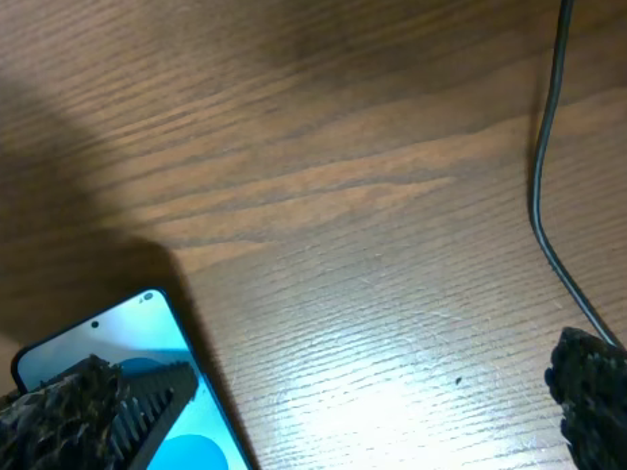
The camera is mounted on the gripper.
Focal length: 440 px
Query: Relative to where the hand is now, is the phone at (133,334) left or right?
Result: Left.
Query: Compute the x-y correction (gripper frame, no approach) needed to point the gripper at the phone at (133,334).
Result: Left by 93 mm, down by 70 mm.
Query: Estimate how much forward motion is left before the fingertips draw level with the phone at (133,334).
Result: 105 mm.
